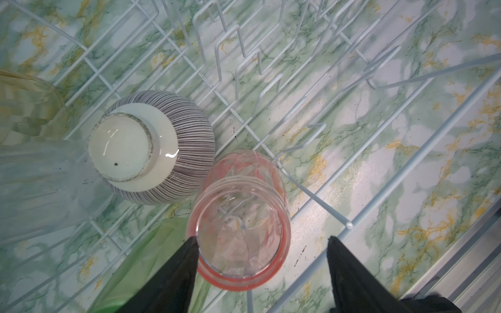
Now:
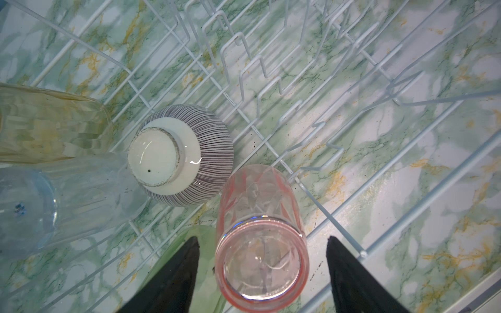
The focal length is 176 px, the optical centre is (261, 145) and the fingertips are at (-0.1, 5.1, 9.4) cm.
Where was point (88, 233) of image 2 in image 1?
[37, 232]
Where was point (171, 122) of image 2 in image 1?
[142, 108]
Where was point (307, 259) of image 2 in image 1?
[289, 234]
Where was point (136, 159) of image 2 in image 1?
[99, 150]
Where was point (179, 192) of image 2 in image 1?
[154, 187]
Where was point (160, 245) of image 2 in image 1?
[129, 244]
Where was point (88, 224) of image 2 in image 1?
[36, 222]
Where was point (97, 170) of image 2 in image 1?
[48, 160]
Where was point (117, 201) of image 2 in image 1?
[74, 196]
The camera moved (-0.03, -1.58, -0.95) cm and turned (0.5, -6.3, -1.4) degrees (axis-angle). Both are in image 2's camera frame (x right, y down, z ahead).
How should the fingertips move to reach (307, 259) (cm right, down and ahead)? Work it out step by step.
In image 1: (289, 234)
Lens distortion: small, but non-square pixels can throw off triangulation
Estimated depth ≈ 11.6 cm
Right of the camera ≈ 3.1 cm
Down from the camera ≈ 7.1 cm
Offset = (right, down, depth) - fingertips = (3.1, 7.1, 11.6) - (-0.1, 5.1, 9.4) = (3.2, 2.0, 2.2) cm
Is that point where the fingertips would close? no
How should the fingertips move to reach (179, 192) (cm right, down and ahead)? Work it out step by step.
In image 1: (154, 187)
Lens distortion: small
Corrected for the turn = (154, 187) rotated by (-0.5, 6.3, 1.4) degrees = (178, 184)
Shift in y = 184 - 192 = -8 px, too small to triangulate
Estimated depth ≈ 16.8 cm
Right of the camera ≈ -7.8 cm
Down from the camera ≈ 4.2 cm
Offset = (right, down, depth) - fingertips = (-7.8, 4.2, 16.8) - (-0.1, 5.1, 9.4) = (-7.7, -0.9, 7.4) cm
Is that point where the fingertips would close? no
